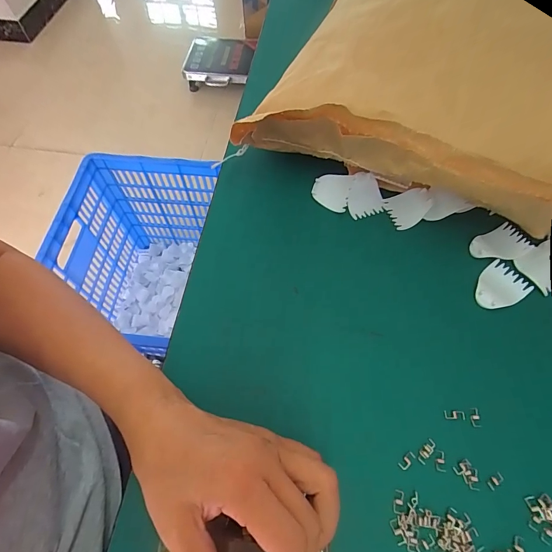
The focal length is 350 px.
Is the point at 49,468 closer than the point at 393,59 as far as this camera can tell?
Yes

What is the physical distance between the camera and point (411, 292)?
329 millimetres

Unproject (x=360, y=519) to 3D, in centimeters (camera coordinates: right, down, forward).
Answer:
(5.9, 17.0, 24.4)

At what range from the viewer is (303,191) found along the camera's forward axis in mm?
372

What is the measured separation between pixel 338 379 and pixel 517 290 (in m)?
0.187

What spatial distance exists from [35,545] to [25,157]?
1533 millimetres

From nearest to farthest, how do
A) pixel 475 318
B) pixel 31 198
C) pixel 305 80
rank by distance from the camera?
pixel 475 318 → pixel 305 80 → pixel 31 198

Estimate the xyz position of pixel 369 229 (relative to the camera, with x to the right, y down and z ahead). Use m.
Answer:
(0.097, -0.048, 0.360)

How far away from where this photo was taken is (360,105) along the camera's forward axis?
1.086ft

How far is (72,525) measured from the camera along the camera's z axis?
287mm

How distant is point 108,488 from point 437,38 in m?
0.524

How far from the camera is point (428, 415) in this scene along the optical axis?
274 mm

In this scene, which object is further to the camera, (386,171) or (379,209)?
(379,209)

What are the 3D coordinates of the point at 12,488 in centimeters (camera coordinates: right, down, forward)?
(-19.7, 15.9, 26.1)

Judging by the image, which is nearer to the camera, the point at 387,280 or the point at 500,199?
the point at 500,199

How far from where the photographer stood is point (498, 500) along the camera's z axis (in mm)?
246

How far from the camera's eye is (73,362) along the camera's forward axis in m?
0.258

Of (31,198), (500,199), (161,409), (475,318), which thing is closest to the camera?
(161,409)

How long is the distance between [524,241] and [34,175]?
1.666 meters

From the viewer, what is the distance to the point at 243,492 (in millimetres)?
185

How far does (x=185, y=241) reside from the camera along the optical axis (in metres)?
1.122

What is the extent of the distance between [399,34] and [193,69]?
143.4 cm

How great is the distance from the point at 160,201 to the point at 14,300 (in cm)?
73.7
